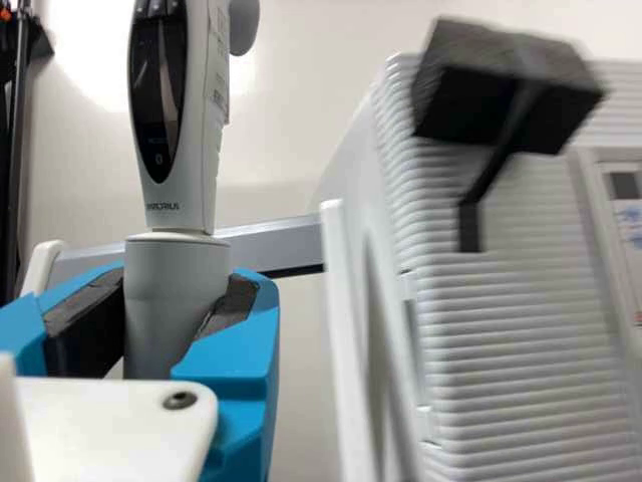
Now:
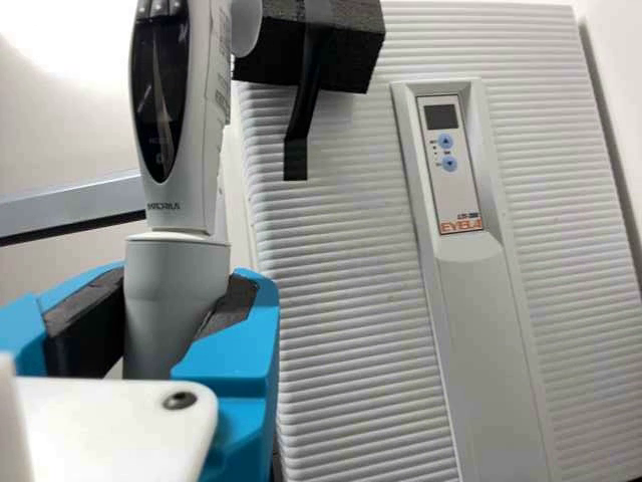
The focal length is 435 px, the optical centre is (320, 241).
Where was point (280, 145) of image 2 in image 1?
[451, 210]
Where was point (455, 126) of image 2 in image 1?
[637, 196]
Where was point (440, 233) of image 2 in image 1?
[633, 324]
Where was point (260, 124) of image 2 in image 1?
[428, 185]
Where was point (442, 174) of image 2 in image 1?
[630, 252]
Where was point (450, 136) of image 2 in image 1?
[636, 207]
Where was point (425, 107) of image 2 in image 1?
[608, 175]
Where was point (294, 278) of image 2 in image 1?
[470, 373]
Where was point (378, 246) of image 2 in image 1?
[566, 337]
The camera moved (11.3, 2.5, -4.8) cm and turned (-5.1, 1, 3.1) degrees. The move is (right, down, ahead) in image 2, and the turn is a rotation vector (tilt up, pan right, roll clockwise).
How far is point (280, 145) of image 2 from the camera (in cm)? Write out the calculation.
Same point in image 1: (451, 210)
Lens distortion: small
Corrected for the turn = (451, 210) rotated by (5.1, -1, -3.1) degrees = (441, 164)
Shift in x = 441 - 280 = 161 px
Pixels from centre = 441 - 320 = 121 px
Depth = (focal length * move right - pixels from centre * move ahead) / shift = (435 * 11.3 - 121 * (-4.8)) / 161 = (4915.5 - (-580.8)) / 161 = 5496.3 / 161 = 34.1 cm
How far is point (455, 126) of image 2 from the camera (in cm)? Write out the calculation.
Same point in image 1: (637, 196)
Lens distortion: too large to triangulate
Depth by eye ~ 37.8 cm
